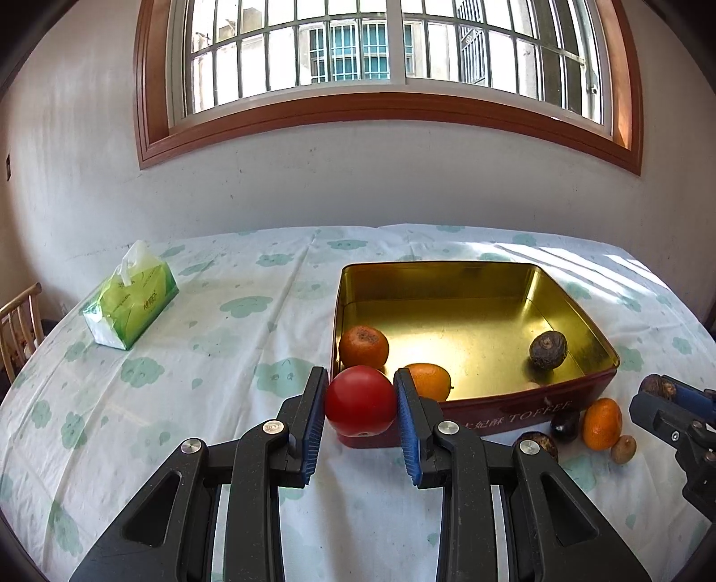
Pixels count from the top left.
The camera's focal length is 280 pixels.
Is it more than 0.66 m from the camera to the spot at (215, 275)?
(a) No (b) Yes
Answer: (a) No
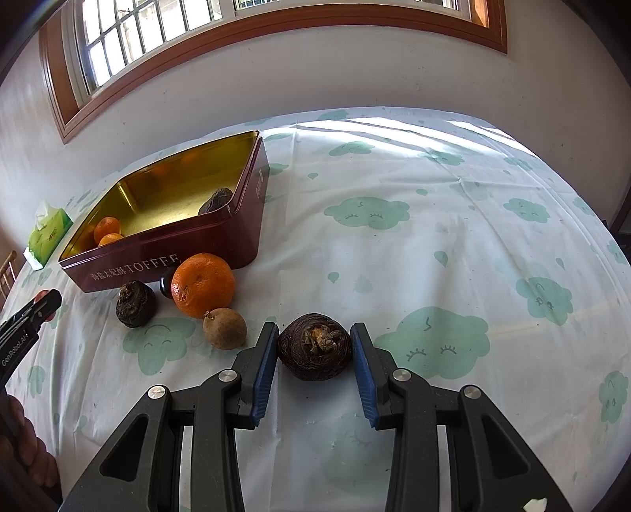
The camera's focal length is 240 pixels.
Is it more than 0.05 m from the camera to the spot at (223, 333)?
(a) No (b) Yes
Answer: (b) Yes
